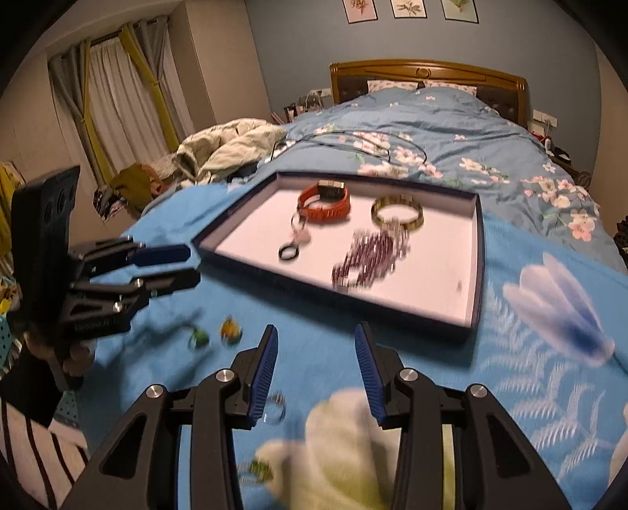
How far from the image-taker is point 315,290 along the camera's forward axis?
188 mm

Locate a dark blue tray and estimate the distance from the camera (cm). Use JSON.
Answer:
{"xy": [477, 274], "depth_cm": 16.9}

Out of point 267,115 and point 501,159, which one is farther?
point 267,115

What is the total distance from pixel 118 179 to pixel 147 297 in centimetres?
231.9

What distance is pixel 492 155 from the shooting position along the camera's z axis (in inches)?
25.82

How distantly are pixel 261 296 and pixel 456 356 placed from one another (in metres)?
0.18

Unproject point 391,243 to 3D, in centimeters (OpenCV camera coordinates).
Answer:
(7.2, -2.6, 21.8)

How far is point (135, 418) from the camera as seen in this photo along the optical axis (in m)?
0.05

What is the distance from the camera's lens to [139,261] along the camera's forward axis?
17.5 centimetres

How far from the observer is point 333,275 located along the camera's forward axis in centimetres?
22.3

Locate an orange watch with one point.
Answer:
[325, 204]

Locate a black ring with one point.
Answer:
(288,251)

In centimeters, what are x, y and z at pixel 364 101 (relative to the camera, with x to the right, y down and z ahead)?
(38.5, -133.8, 151.4)

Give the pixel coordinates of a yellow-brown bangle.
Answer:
(396, 212)

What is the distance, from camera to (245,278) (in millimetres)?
244

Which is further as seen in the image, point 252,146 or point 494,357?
point 252,146

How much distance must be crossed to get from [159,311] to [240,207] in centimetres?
17.5

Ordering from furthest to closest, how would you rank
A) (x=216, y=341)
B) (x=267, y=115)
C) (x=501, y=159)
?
1. (x=267, y=115)
2. (x=501, y=159)
3. (x=216, y=341)

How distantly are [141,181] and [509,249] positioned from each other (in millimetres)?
2276

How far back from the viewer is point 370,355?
0.306 ft

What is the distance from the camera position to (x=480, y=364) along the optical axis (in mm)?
136

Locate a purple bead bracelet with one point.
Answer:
(365, 259)
